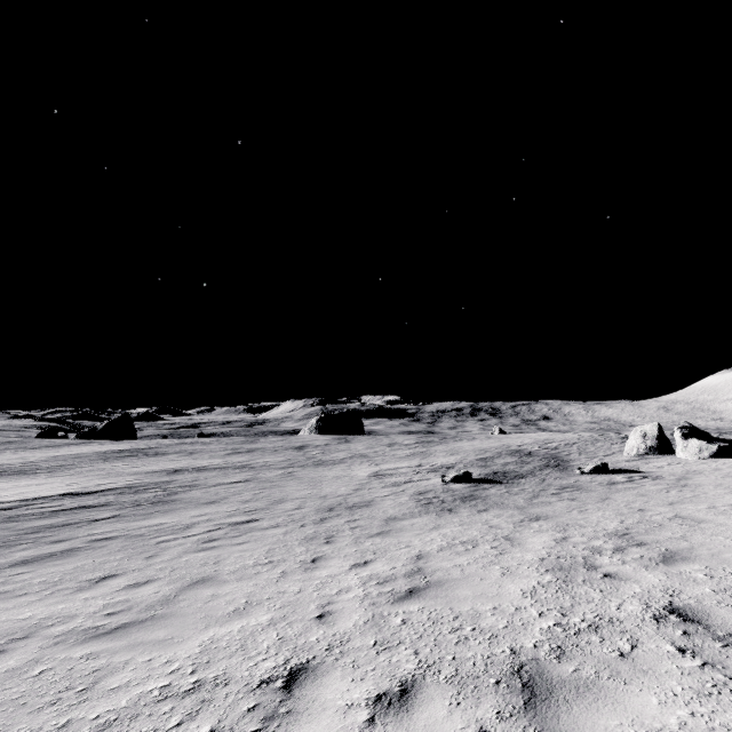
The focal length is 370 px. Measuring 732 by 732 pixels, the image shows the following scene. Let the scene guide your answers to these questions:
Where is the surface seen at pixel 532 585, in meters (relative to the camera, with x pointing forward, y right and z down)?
(5.20, 2.37, 3.11)

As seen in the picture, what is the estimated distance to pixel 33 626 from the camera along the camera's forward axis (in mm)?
5301

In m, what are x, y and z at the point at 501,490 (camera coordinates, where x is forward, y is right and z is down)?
(15.34, 5.68, 5.20)

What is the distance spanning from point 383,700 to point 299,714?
2.33 ft

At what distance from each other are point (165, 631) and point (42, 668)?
123cm

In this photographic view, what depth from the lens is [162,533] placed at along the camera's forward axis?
1076 cm

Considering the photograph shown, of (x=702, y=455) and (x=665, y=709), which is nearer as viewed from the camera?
(x=665, y=709)

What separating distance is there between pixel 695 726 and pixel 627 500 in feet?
35.0

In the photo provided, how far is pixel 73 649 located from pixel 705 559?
8.81 m

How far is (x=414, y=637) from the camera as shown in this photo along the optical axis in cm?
407

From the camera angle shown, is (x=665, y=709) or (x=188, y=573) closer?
(x=665, y=709)

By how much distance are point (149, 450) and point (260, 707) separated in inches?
2086

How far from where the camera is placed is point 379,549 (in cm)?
804

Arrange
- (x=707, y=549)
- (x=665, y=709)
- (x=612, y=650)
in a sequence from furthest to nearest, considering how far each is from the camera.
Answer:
(x=707, y=549)
(x=612, y=650)
(x=665, y=709)

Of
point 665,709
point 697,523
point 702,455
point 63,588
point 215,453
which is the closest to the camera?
point 665,709

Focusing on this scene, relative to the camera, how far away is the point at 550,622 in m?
4.08

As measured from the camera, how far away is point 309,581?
638 cm

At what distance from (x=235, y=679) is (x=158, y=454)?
148 feet

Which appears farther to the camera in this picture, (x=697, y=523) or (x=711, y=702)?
(x=697, y=523)

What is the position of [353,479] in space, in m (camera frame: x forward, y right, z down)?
(20.59, -0.68, 6.40)

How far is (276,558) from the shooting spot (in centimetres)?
782

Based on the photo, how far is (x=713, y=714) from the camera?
254 cm

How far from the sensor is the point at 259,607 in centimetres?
544
